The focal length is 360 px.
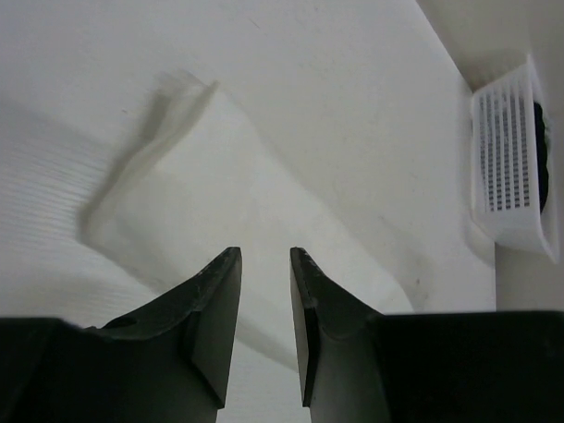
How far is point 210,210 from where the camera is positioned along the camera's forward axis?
23.8cm

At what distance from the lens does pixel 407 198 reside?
1.520 ft

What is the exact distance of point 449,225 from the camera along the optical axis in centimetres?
56.7

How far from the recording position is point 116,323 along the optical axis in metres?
0.074

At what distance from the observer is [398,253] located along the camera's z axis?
1.409 ft

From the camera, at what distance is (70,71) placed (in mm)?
183

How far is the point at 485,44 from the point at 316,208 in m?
0.570

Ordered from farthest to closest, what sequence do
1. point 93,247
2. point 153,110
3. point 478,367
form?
point 153,110, point 93,247, point 478,367

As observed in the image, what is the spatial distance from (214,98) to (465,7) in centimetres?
56.3

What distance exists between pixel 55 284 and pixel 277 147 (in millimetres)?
185

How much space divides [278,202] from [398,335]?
255 millimetres

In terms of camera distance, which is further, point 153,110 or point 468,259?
point 468,259

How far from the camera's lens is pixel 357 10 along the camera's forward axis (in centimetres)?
41.4

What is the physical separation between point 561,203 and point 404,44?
53.7 cm

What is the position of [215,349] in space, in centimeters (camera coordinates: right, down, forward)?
(-1.8, 3.7, 9.5)

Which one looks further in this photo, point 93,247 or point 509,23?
point 509,23

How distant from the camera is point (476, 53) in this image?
685mm

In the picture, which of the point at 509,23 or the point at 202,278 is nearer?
the point at 202,278

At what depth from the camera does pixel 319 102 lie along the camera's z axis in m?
0.341

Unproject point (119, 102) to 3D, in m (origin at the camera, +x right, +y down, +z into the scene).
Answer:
(-0.091, -0.062, 0.201)

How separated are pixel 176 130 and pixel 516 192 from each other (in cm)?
58.9

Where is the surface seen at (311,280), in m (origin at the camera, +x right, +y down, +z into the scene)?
(0.008, 0.020, 0.103)

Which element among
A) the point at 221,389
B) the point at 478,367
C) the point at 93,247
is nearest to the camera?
the point at 478,367
